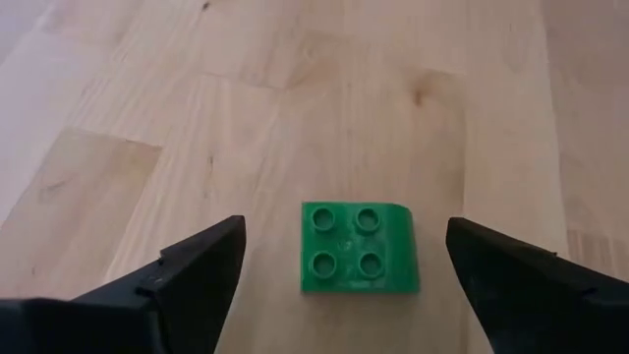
How much more distant from the viewpoint is the surface at (377, 179) than the surface at (412, 280)? Measure in inches. No need to be exact. 1 inch.
Check whether the distance from the camera to the green block near (358, 249) is below 2.1 inches. Return a boolean. False
How far is the surface at (250, 193) from where the picture was taken? Measure in inches. No need to be exact. 5 inches.
